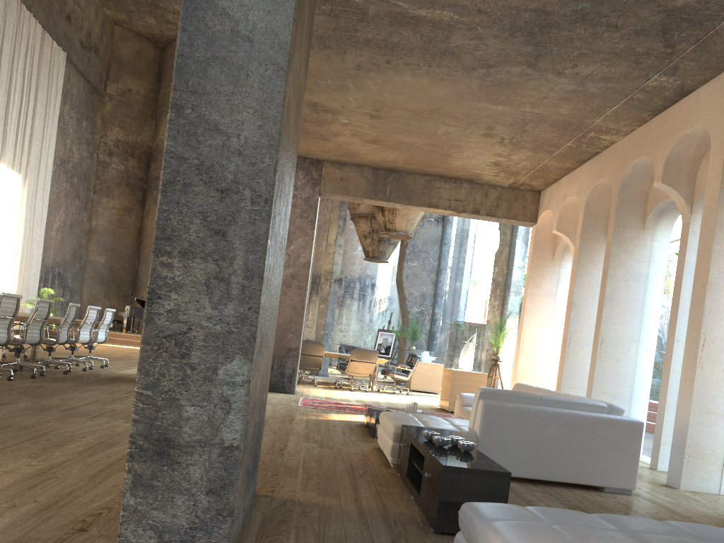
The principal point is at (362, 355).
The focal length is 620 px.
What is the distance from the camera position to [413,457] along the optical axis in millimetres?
4294

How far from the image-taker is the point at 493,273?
14.9m

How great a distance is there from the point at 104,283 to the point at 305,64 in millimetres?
22384

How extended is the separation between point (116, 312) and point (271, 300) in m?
23.0

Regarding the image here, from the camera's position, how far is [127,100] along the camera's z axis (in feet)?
77.0

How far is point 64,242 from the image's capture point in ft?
69.0

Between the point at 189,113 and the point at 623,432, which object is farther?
the point at 623,432

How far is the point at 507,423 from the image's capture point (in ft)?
16.2

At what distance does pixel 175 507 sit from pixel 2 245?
17.1m

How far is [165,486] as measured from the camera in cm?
247

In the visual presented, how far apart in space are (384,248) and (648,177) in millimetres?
12187

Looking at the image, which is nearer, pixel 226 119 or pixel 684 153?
pixel 226 119

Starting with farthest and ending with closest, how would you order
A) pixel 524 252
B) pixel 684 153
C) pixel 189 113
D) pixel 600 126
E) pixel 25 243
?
1. pixel 524 252
2. pixel 25 243
3. pixel 600 126
4. pixel 684 153
5. pixel 189 113

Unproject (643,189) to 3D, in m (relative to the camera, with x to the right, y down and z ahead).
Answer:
(3.42, -2.01, 7.55)

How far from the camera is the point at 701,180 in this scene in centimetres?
651

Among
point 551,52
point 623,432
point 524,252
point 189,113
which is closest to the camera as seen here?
point 189,113

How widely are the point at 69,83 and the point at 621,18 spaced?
775 inches

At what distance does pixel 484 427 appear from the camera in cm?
494

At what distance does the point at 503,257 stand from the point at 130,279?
15.8 metres

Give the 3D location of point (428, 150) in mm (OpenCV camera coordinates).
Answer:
(967, -2960, 8992)

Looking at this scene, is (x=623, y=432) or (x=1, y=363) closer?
(x=623, y=432)

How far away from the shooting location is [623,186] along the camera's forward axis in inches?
296

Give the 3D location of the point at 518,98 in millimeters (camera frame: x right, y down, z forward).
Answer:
(1726, -2831, 6848)
